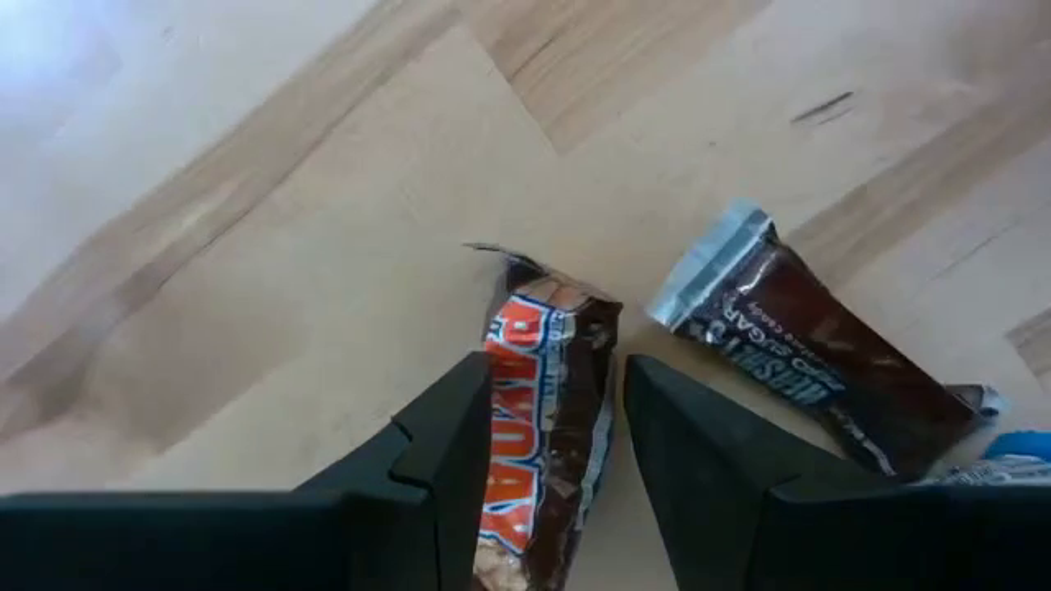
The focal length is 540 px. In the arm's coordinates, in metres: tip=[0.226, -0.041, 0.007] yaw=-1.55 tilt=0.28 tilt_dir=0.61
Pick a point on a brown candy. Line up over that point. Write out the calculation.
Brown candy: at (542, 417)
Going straight down, the gripper lands at: (574, 382)
Offset right in the picture ≈ -0.006 m
Offset up in the picture ≈ -0.007 m
Picture right, in the arm's axes = (cos(yaw), sin(yaw)) = (cos(-1.55), sin(-1.55)) = (0.021, -1.000)
Picture up, in the arm's axes = (-sin(yaw), cos(yaw)) = (1.000, 0.021)
Move = offset right × picture right + offset up × picture up = -0.006 × (0.021, -1.000) + (-0.007) × (1.000, 0.021) = (-0.007, 0.006) m
New position = tip + move = (0.226, -0.041) + (-0.007, 0.006) = (0.219, -0.035) m
Distance to move = √((-0.007)² + 0.006²) = 0.009 m
Lined up to begin with (within 0.02 m)? 0.009 < 0.02, so yes
